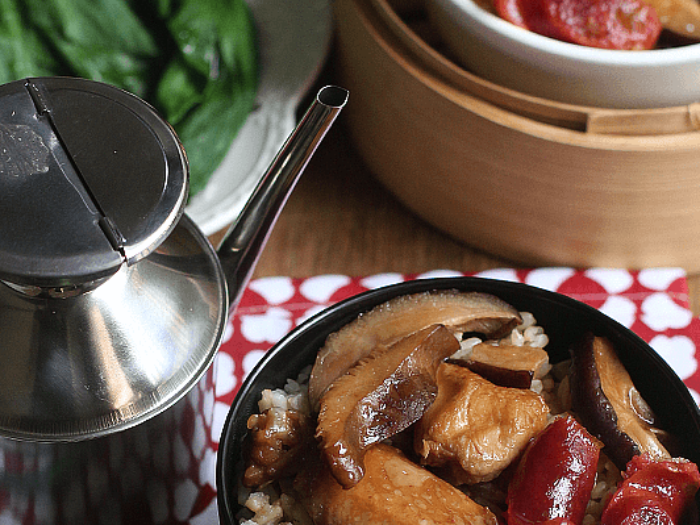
Measured from the camera, the farther of the shiitake mushroom slice at 403,325 and the spot at pixel 669,276 is the spot at pixel 669,276.
From where the picture was taken, the teapot spout is about 42.8 centimetres away.
Between the teapot lid at 50,180 and the spot at pixel 565,216, the one lying at greater depth is the spot at pixel 565,216.
The depth at the spot at pixel 457,188 is 52.5 centimetres.
The camera sees the spot at pixel 562,123 at a depth of 49.3 centimetres.
The estimated distance from the teapot lid at 50,180 to the shiitake mushroom slice at 403,325 is 9.6 centimetres.
